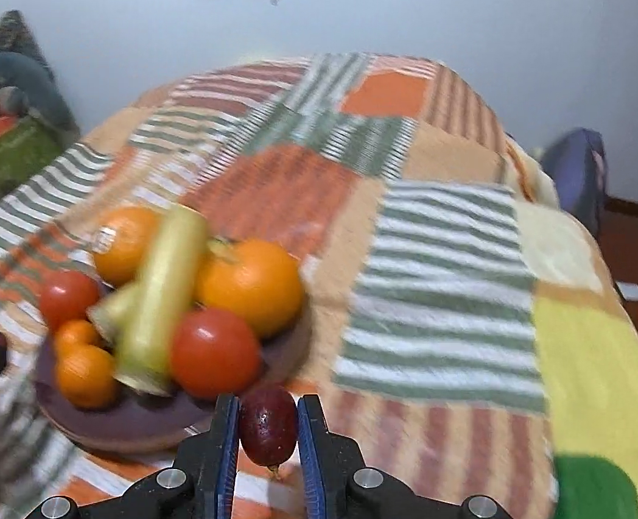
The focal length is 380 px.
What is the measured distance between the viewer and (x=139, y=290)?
0.195 metres

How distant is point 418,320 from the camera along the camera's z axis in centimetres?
23.4

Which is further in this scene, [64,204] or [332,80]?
[332,80]

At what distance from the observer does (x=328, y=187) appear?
1.209ft

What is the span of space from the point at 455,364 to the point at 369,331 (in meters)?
0.057

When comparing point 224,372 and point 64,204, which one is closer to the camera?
point 224,372

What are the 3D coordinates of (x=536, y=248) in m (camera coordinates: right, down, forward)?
(0.193, -0.017, 0.294)

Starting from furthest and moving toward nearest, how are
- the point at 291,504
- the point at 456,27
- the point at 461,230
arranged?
1. the point at 456,27
2. the point at 461,230
3. the point at 291,504

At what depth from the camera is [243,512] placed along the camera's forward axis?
5.47 inches

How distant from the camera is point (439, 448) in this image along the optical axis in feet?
0.518

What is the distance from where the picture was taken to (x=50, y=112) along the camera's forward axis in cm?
122.0

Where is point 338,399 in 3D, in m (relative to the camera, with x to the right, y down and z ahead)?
(0.012, 0.072, 0.187)

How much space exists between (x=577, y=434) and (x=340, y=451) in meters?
0.169

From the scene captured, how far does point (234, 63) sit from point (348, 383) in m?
1.346

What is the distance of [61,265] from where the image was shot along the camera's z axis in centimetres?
31.2

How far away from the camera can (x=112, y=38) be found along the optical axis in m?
1.140

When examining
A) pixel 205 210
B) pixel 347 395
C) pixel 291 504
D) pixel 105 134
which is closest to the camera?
pixel 291 504

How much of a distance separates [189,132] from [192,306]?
386 mm

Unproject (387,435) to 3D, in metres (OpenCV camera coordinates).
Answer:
(0.036, 0.084, 0.168)

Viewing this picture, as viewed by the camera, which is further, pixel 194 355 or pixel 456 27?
pixel 456 27

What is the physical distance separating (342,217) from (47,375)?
25.4cm

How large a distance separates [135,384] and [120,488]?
0.056 meters

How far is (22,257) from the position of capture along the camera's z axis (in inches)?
12.41
